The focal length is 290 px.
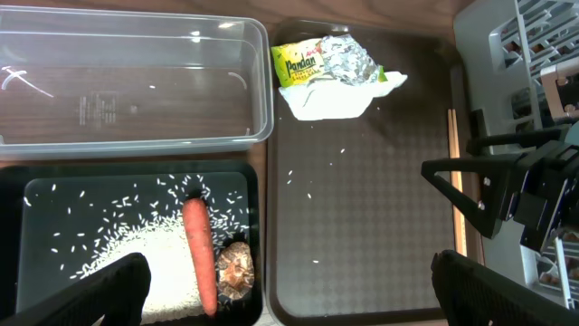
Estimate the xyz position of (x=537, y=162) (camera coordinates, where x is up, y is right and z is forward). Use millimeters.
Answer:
(0, 171, 202)

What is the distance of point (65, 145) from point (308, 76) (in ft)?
0.921

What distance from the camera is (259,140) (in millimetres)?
291

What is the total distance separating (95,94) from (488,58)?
0.527 metres

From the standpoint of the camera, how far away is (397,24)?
455mm

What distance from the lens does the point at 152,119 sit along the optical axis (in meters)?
0.361

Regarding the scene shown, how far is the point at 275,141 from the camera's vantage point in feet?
1.267

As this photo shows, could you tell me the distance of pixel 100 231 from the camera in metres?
0.332

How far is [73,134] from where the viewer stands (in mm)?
341

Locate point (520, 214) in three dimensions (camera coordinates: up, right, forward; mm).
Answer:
(-37, 166, 211)

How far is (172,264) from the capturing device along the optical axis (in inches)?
13.41

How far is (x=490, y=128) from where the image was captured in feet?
1.363

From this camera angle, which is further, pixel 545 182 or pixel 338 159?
pixel 338 159

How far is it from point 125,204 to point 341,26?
0.375m

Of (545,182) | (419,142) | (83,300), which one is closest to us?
(83,300)

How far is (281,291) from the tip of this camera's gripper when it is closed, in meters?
0.292

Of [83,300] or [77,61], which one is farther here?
[77,61]

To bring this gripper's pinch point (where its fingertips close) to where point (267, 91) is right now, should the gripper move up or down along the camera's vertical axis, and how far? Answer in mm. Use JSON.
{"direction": "up", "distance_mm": 107}

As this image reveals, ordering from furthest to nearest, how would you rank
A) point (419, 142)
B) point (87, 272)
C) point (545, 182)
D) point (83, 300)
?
point (419, 142), point (87, 272), point (545, 182), point (83, 300)

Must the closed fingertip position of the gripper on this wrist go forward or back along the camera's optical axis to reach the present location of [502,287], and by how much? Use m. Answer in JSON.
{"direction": "back", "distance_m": 0.026}

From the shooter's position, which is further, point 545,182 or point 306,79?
point 306,79

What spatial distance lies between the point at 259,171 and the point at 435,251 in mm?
269

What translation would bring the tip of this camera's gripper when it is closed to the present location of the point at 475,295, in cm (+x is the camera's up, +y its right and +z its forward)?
(-0.1, 4.9, -2.0)

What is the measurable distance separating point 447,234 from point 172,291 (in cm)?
37.1

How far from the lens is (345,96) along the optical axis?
1.285 ft

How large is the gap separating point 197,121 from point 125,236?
0.159 m

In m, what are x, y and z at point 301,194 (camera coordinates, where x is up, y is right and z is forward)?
(-0.040, 0.013, 0.383)
